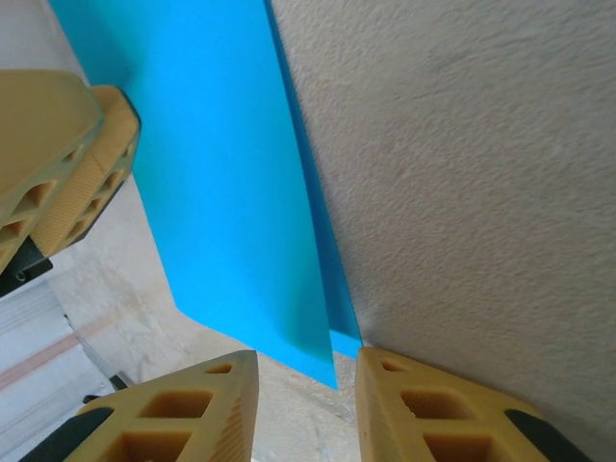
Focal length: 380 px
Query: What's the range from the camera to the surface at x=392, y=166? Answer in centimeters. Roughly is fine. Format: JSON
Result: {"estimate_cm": 7}
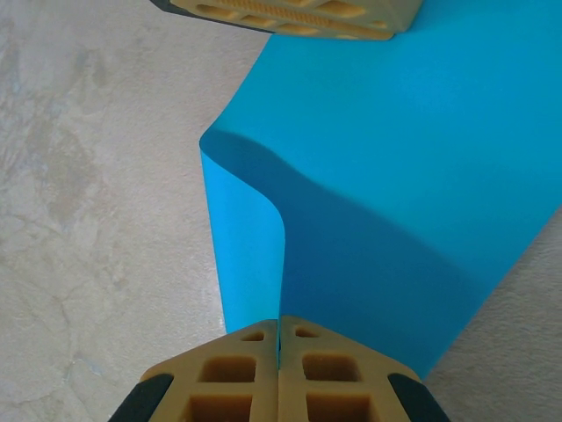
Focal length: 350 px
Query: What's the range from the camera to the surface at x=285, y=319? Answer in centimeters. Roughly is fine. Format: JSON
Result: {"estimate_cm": 9}
